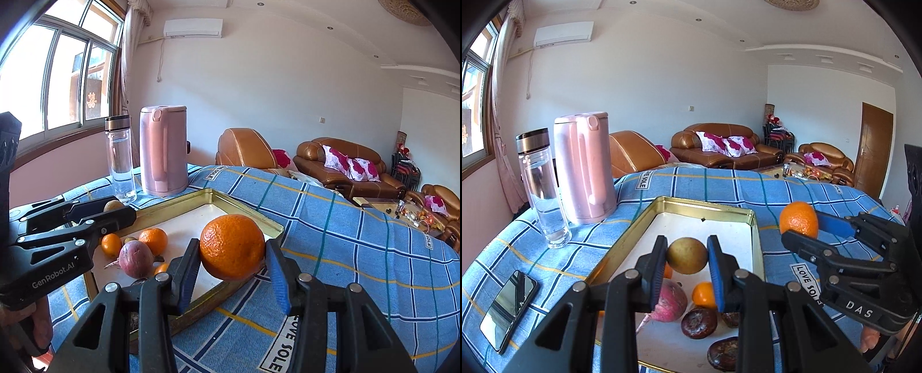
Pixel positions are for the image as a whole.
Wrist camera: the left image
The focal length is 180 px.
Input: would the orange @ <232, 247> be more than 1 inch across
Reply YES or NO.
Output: YES
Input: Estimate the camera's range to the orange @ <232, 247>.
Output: about 4.1 inches
